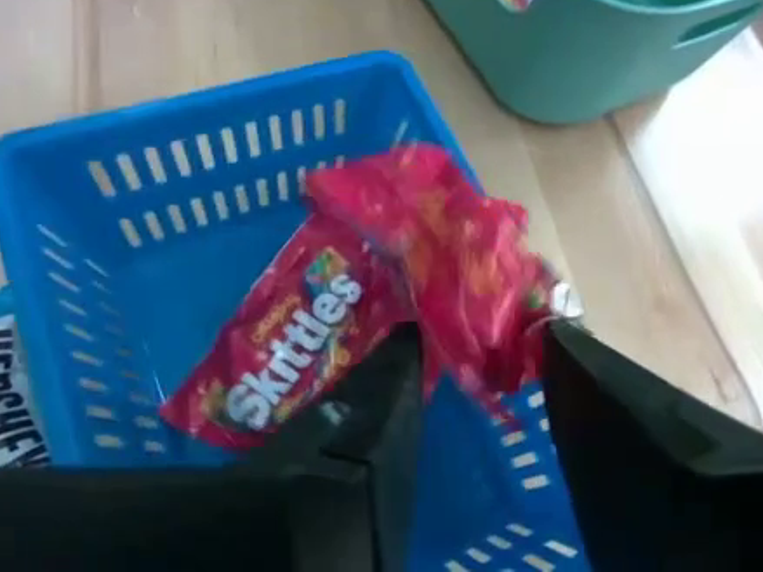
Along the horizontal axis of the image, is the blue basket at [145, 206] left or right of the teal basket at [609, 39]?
Left.
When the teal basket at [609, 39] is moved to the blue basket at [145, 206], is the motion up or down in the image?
Down.
